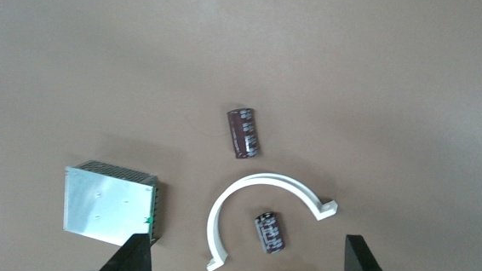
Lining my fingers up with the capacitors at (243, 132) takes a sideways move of 2 cm to the left.
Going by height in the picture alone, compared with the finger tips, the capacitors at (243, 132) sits higher.
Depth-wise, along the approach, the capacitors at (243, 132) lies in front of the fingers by 25 cm.
